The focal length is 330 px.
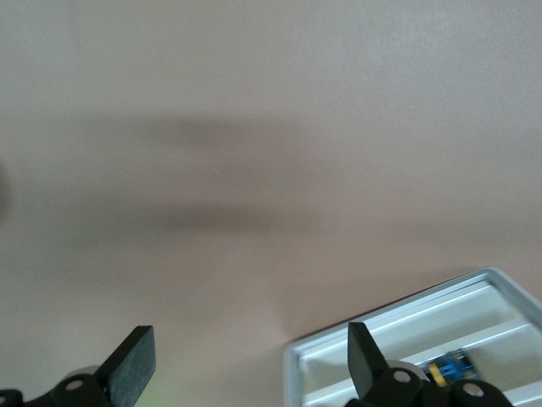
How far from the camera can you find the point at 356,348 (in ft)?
0.43

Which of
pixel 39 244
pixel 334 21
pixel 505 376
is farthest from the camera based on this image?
pixel 39 244

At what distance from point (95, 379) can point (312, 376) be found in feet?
1.16

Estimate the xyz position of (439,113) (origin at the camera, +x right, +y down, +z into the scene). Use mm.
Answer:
(170, -96, 334)

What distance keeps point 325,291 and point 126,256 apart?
255 millimetres

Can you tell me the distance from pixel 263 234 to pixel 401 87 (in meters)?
0.22

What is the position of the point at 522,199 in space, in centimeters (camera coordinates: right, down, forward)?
(28.0, -0.9, 36.7)

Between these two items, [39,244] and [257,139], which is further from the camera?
[39,244]

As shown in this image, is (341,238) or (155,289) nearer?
(341,238)

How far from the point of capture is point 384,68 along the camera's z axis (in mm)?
320

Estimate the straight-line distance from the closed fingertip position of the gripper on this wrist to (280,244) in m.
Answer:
0.23

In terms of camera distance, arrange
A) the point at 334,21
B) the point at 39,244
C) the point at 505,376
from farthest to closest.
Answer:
the point at 39,244 → the point at 505,376 → the point at 334,21

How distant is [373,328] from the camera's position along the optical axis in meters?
0.42

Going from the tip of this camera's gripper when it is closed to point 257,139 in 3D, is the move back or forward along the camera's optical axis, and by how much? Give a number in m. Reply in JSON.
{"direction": "forward", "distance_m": 0.186}

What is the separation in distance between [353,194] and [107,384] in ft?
1.01

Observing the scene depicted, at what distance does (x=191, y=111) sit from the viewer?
0.34m

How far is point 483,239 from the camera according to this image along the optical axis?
38.7 centimetres

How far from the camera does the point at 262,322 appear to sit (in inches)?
17.43

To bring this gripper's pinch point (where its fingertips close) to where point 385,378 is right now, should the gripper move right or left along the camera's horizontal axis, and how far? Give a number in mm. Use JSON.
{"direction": "right", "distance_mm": 46}

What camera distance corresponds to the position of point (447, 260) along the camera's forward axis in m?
0.40

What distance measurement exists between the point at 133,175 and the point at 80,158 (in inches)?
2.40

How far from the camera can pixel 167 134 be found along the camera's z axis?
35.1cm

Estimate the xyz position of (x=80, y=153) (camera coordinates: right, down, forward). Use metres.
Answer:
(-0.214, -0.060, 0.361)

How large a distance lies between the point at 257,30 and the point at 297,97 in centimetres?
7.3

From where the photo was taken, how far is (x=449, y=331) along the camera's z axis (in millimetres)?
389

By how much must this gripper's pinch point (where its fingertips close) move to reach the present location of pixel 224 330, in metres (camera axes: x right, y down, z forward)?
(-0.057, 0.107, 0.285)

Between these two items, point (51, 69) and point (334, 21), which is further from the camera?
point (51, 69)
